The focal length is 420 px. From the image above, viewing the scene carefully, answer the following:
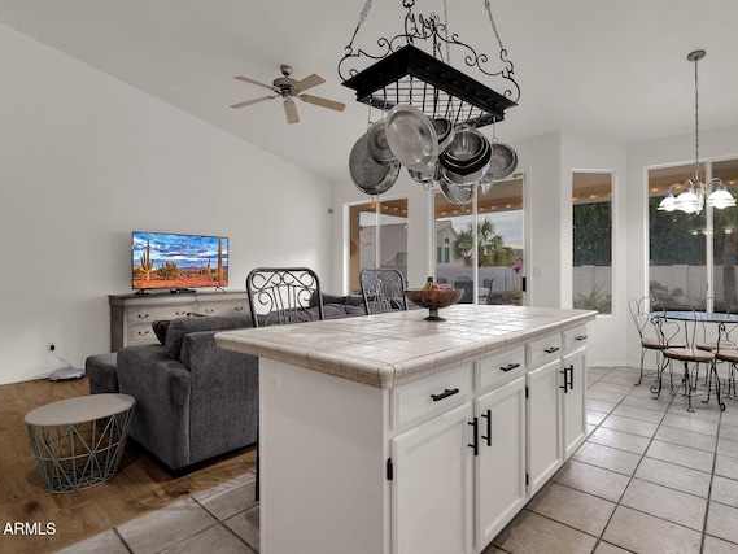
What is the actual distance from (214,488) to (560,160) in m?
4.74

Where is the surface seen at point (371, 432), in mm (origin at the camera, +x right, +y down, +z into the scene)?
(8, 461, 1247)

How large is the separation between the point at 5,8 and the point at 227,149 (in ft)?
8.92

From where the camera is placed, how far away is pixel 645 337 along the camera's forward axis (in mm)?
4976

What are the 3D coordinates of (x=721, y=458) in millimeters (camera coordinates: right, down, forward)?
(2221, 1143, 2605)

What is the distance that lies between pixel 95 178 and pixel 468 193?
4764mm

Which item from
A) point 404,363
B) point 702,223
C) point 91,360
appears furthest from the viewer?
point 702,223

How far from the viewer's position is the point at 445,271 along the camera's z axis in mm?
6255

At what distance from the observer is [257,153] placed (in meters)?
6.78

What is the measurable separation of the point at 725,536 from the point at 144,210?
621cm

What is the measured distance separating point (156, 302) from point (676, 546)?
528 cm

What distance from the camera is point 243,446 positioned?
9.10 ft

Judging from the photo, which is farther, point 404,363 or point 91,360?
point 91,360

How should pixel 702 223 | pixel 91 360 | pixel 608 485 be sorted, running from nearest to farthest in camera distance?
pixel 608 485 < pixel 91 360 < pixel 702 223

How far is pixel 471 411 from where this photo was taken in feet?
5.15

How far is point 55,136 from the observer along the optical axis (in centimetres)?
486

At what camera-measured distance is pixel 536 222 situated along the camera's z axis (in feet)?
16.8

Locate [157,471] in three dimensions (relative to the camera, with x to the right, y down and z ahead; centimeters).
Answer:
(-127, 117, 255)

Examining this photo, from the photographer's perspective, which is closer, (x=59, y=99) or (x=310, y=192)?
(x=59, y=99)

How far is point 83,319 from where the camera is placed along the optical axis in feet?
16.7

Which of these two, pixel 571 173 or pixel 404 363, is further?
pixel 571 173

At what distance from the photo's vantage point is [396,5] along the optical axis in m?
3.22

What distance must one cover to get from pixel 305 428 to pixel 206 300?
15.4ft
